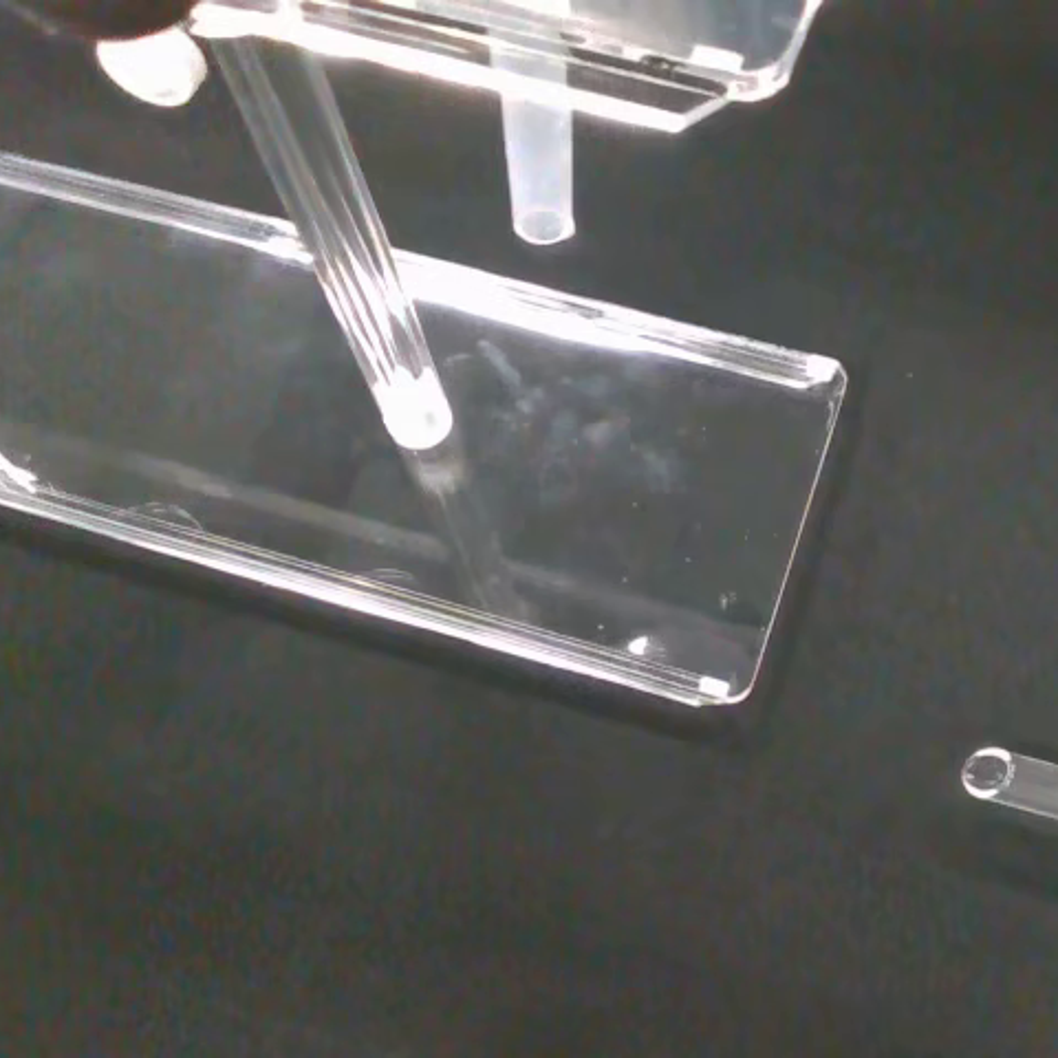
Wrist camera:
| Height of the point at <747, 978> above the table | 0.0 in |
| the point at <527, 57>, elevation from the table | 6.8 in |
